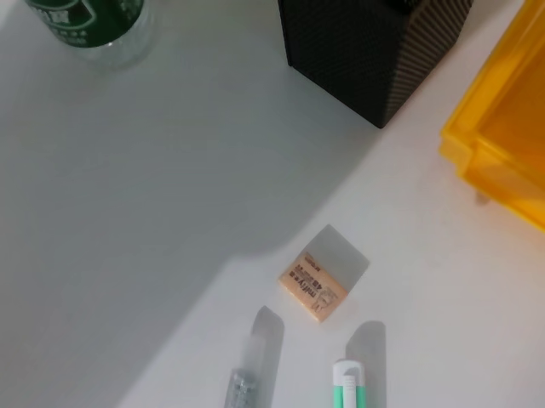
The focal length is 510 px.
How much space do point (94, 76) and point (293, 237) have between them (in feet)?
0.528

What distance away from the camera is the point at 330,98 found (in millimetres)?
303

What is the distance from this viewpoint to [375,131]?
0.295 m

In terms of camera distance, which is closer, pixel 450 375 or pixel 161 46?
pixel 450 375

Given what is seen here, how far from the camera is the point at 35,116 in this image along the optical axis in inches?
12.50

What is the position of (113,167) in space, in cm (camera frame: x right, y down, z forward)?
(-9.7, -2.2, 30.4)

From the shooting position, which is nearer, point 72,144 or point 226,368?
point 226,368

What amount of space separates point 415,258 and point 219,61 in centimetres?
16.5

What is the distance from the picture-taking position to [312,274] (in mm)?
265

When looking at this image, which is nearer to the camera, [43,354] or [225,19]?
[43,354]

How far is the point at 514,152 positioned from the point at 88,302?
24.6 cm

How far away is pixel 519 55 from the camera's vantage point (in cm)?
19.6

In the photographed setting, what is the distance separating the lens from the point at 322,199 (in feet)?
0.943

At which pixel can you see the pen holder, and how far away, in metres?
(375, 50), 0.228 metres

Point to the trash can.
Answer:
(512, 144)

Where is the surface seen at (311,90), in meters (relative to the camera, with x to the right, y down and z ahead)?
(0.019, -0.068, 0.305)

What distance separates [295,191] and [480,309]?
0.374 feet

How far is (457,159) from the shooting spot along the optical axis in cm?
24.3

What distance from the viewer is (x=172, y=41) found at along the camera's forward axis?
12.72 inches

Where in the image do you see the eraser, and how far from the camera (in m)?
(322, 284), 0.264 m
